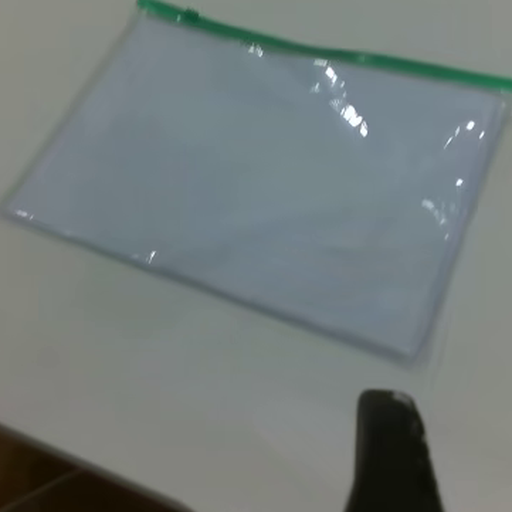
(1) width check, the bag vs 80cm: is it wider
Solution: no
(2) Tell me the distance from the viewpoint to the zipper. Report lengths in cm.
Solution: 69.2cm
